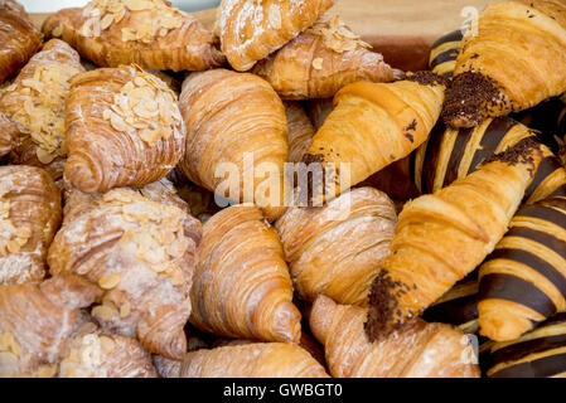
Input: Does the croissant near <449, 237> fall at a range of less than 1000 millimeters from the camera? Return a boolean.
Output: True
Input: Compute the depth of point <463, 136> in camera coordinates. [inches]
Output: Its depth is about 19.9 inches.
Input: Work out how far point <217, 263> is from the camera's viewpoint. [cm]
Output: Roughly 48.0 centimeters.
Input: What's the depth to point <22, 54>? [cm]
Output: The camera is 54.6 centimeters from point <22, 54>.
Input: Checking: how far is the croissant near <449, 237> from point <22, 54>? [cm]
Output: I'd say 31.8 centimeters.
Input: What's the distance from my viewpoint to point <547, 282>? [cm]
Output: Maybe 42.2 centimeters.
